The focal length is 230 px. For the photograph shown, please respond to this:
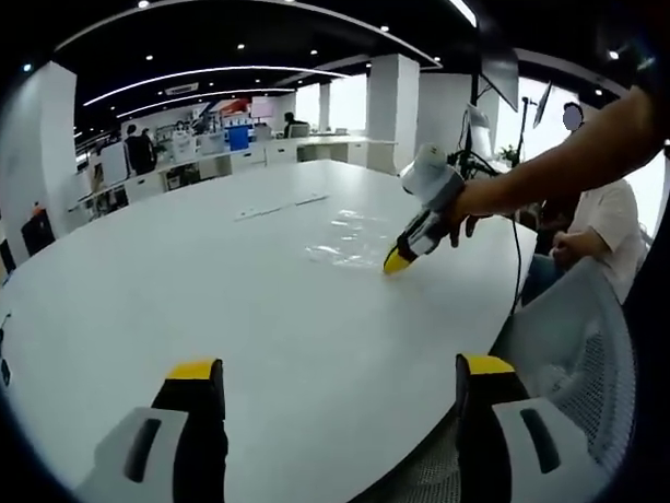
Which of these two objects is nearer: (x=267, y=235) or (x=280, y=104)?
(x=267, y=235)

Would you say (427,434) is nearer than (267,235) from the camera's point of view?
Yes

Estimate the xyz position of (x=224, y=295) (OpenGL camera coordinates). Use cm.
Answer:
(-16.9, -6.7, -32.2)

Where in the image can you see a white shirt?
(608, 210)

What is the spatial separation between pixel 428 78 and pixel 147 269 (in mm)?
5860

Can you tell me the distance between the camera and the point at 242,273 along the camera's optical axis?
374mm

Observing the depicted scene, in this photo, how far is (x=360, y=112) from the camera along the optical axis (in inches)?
196.50

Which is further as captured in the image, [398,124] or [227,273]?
[398,124]

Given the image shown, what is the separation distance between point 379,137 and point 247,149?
10.168 ft

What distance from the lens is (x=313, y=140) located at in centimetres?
319.4

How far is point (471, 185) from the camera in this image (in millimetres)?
265

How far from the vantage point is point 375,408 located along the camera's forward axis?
0.187 m

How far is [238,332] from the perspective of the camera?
10.44 inches

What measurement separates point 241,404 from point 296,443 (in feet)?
0.229

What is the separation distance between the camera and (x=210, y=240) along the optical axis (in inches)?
18.71

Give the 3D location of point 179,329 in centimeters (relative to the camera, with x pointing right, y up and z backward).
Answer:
(-21.5, -10.7, -25.5)

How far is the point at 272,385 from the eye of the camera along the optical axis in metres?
0.207

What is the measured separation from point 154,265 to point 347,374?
0.435 meters
